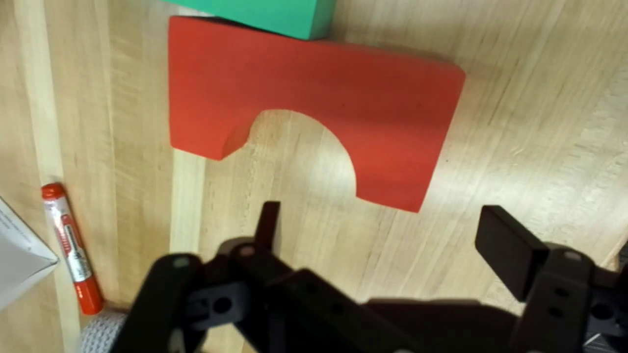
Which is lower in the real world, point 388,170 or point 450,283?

point 450,283

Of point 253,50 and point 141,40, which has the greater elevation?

point 253,50

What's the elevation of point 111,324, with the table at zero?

around 2.1 centimeters

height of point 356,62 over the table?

around 3.6 centimeters

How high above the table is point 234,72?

around 3.7 centimeters

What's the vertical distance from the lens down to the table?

around 21.1 centimeters

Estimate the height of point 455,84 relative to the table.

around 3.6 centimeters

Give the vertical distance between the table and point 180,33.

around 3.8 centimeters

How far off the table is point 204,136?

around 3.7 centimeters

